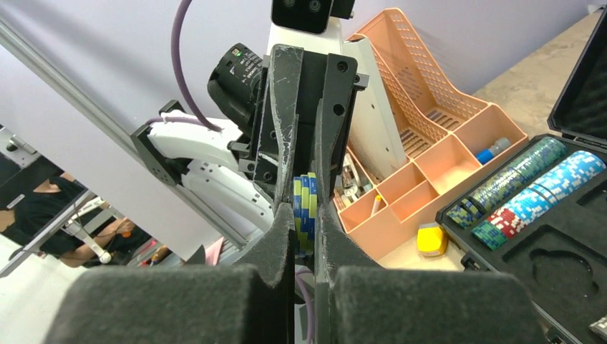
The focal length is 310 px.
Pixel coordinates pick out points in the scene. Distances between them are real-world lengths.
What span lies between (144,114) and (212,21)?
0.853ft

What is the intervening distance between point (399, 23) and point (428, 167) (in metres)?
0.319

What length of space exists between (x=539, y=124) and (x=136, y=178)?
0.869 m

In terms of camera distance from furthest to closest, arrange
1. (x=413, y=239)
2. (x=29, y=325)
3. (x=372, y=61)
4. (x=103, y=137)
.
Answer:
(x=29, y=325) > (x=103, y=137) > (x=413, y=239) > (x=372, y=61)

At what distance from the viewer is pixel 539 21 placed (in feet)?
2.330

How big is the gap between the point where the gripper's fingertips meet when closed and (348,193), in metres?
0.556

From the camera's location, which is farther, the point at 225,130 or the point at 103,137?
the point at 103,137

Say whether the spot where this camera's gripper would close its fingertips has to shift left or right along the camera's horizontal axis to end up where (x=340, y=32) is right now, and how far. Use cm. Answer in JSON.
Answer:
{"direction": "right", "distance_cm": 2.5}

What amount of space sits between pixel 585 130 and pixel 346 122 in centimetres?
39.9

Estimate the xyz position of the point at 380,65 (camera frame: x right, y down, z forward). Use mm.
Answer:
(161, -253, 702)

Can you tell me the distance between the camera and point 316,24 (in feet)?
0.745

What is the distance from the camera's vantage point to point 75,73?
2.153 feet

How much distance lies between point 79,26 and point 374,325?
2.686 ft

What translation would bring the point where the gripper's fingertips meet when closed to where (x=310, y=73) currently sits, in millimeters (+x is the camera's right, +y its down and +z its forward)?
(2, -87, 66)

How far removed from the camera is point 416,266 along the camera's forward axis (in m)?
0.497

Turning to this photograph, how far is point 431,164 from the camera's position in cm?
55.2

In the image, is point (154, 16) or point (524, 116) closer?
point (524, 116)

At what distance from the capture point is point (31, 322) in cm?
220.9

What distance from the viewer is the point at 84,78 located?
66.3 centimetres

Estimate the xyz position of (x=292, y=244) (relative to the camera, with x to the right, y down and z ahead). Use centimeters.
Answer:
(-0.5, 2.1, 9.6)

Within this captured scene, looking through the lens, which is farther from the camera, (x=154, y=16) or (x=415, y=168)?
(x=154, y=16)

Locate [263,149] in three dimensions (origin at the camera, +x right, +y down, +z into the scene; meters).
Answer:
(-0.033, -0.020, 0.223)

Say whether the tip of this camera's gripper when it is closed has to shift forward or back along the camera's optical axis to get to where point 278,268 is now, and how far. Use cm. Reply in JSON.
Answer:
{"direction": "back", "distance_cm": 7.6}

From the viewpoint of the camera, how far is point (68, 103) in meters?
0.671

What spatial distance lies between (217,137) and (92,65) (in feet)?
1.519

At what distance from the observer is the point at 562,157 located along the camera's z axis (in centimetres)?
41.2

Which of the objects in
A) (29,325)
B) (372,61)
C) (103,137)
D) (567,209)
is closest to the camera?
(567,209)
